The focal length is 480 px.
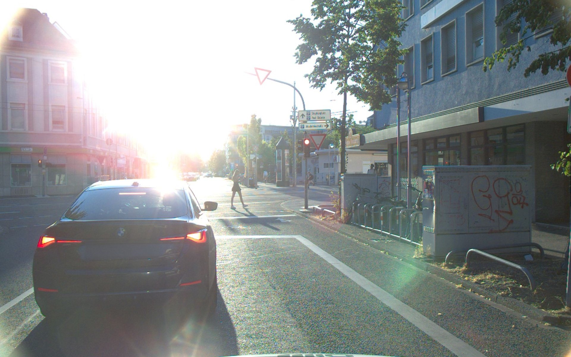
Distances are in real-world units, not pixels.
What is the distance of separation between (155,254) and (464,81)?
15133 mm

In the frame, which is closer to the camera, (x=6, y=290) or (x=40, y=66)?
(x=6, y=290)

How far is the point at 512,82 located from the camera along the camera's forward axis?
47.5 ft

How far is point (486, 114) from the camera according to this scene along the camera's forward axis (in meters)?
13.1

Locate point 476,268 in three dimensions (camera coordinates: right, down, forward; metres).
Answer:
(2.95, 1.41, 7.60)

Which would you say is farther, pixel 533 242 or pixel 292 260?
pixel 533 242

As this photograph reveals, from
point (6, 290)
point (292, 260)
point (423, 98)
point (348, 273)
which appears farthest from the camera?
point (423, 98)

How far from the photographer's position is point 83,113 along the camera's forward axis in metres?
41.2

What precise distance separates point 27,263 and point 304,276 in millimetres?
5199

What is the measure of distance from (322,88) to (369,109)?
9.10 feet

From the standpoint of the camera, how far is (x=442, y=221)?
8.84m

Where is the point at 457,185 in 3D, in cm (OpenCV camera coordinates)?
(310, 18, 887)

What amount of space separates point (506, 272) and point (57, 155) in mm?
39504

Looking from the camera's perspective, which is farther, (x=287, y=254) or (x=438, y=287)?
(x=287, y=254)

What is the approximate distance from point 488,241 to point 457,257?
728mm

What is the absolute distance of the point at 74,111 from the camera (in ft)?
132

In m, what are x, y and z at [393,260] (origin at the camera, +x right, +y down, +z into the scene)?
(1.93, 1.51, 8.97)

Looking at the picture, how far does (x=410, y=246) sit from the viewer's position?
10.2 m

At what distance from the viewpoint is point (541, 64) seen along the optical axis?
740 centimetres

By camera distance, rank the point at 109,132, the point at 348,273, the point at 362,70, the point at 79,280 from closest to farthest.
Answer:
the point at 79,280 < the point at 348,273 < the point at 362,70 < the point at 109,132

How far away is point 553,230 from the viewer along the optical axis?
473 inches

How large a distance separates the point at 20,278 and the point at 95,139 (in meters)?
40.6

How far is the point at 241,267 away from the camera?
800 centimetres
